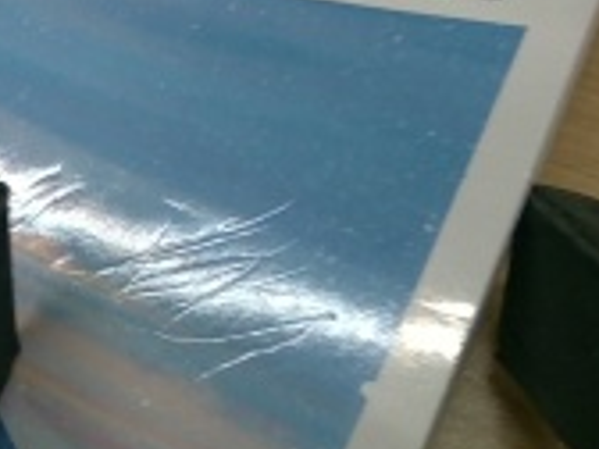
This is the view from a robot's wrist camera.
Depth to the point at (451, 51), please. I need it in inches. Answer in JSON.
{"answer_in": 4.4}

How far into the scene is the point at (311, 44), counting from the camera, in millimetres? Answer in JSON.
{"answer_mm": 116}

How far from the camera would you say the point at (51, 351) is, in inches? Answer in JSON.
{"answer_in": 3.6}

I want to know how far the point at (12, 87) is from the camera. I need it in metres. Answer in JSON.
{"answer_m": 0.120}

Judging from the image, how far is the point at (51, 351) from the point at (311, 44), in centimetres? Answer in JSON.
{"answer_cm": 5.8}

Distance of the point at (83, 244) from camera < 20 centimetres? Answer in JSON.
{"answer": true}

